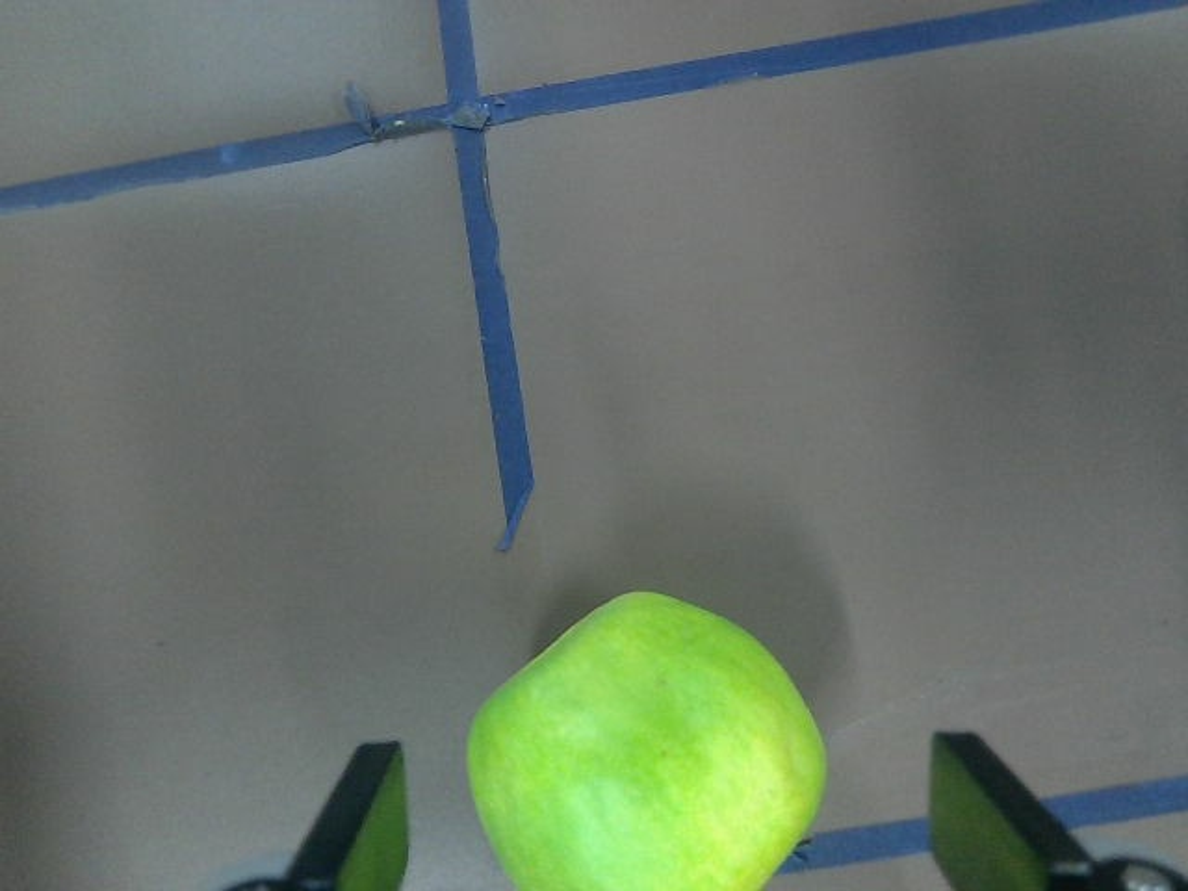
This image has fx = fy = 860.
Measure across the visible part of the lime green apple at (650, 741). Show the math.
Real size ≈ 9.0 cm
Edge pixels: (468, 741), (821, 741)
Size in pixels = 821 − 468 = 353 px
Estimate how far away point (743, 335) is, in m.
0.26
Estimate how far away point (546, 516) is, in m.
0.26
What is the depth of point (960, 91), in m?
0.27
